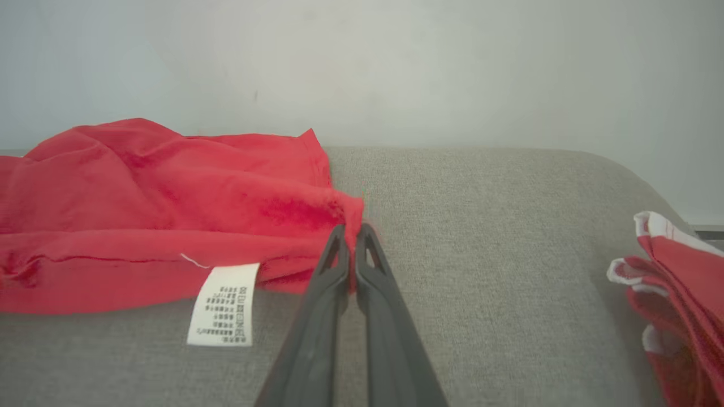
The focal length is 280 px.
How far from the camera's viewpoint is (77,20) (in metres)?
0.33

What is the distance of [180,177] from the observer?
213 mm

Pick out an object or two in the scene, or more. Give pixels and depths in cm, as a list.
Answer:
- pale wall [395, 68]: 37.4 cm

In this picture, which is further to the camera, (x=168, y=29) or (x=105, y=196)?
(x=168, y=29)

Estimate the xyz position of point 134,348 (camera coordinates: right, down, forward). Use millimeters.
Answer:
(-137, 74, 161)

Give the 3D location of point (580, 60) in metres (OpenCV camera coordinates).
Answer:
(0.290, -0.218, 0.354)

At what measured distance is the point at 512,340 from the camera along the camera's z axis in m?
0.17

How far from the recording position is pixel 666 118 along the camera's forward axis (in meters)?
0.40

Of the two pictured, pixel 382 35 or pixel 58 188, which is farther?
pixel 382 35

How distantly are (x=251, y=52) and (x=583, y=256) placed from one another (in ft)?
1.43

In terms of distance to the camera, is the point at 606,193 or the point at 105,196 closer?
the point at 105,196

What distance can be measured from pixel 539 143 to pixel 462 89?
0.551 feet

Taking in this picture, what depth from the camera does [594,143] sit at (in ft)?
1.45

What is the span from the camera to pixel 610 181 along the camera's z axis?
11.11 inches

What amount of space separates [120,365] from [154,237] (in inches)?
3.13

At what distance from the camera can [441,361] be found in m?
0.16

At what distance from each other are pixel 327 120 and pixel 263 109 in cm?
9.9

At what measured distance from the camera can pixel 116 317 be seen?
0.567ft
